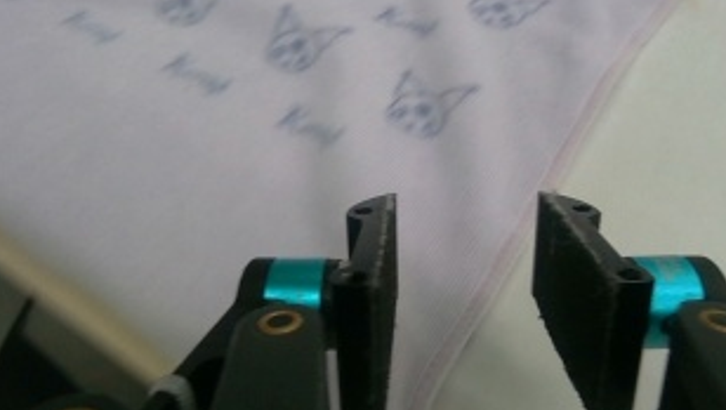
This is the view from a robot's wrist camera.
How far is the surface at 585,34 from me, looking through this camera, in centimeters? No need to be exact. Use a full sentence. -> The distance from the camera to the surface at 585,34 is 18 centimeters.
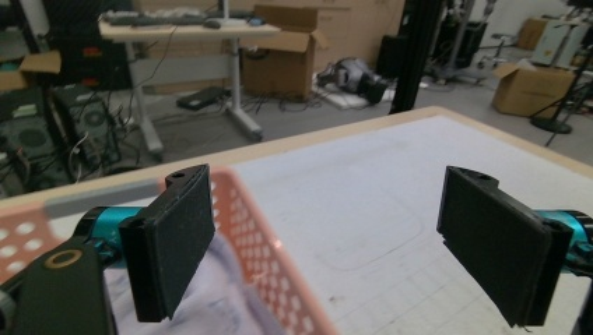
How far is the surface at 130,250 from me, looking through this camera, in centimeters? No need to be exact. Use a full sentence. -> The distance from the camera to the surface at 130,250 is 7 centimeters.
